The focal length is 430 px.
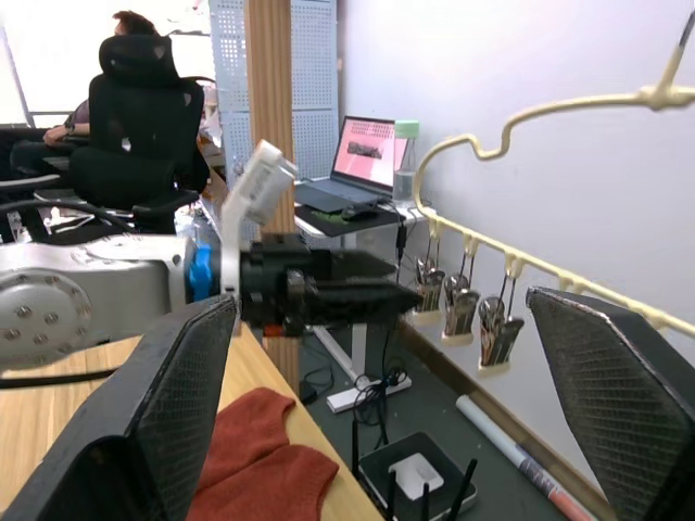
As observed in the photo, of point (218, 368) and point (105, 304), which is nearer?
point (218, 368)

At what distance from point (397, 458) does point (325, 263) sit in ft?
3.168

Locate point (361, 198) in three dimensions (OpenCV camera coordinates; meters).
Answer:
(0.043, -0.186, 1.315)

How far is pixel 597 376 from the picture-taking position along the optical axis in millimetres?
79

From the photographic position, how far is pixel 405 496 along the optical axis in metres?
0.981

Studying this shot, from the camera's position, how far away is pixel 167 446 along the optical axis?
0.066m

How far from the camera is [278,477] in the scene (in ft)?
1.207

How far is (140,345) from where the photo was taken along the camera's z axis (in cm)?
7.4

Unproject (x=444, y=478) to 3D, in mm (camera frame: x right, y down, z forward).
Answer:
(240, 540, 1032)

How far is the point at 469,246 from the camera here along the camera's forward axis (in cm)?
33.0

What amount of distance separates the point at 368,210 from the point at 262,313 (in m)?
0.957

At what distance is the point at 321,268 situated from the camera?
0.261 meters

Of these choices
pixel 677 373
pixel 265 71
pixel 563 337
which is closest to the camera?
pixel 677 373

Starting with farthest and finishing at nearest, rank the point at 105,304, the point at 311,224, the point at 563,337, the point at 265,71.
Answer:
the point at 311,224 > the point at 265,71 > the point at 105,304 > the point at 563,337

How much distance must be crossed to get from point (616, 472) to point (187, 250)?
222mm

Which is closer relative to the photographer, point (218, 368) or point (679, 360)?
point (679, 360)

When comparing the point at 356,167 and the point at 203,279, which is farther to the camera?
the point at 356,167

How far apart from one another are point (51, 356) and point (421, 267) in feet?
0.704

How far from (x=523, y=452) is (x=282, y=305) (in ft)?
3.781

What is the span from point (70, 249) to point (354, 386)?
1.239 m

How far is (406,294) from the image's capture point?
0.845 feet

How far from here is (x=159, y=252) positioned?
0.768 ft

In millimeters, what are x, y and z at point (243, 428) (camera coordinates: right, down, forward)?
(-102, 168, 418)
